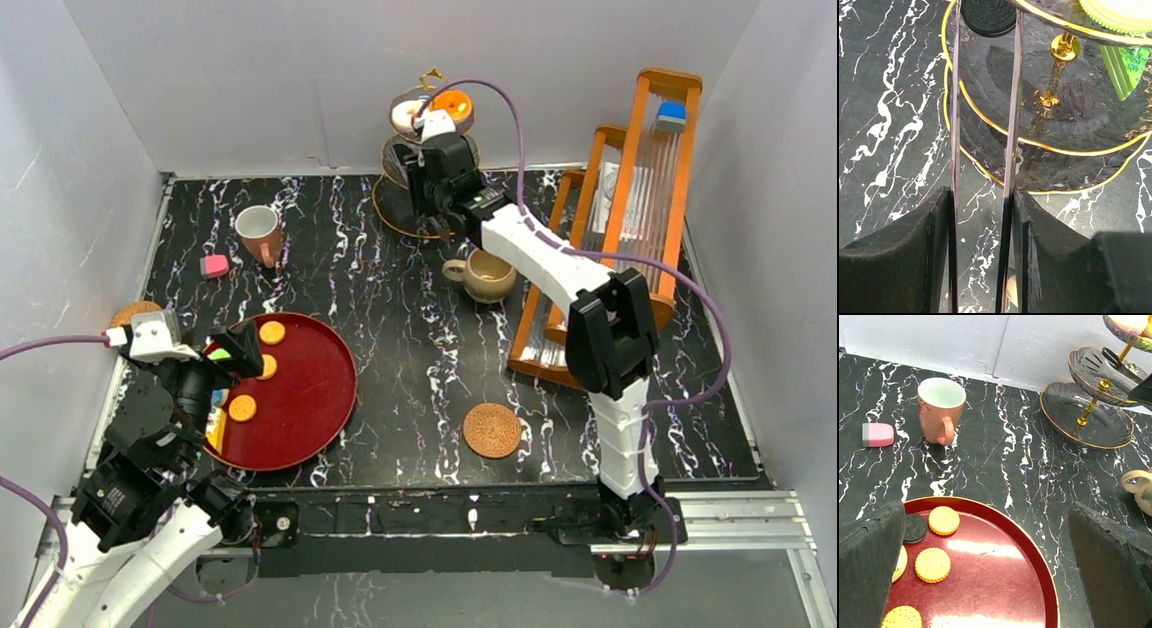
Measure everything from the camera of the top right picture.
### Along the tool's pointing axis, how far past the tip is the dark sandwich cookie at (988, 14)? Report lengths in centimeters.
approximately 7.0 centimeters

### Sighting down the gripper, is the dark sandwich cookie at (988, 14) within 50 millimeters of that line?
no

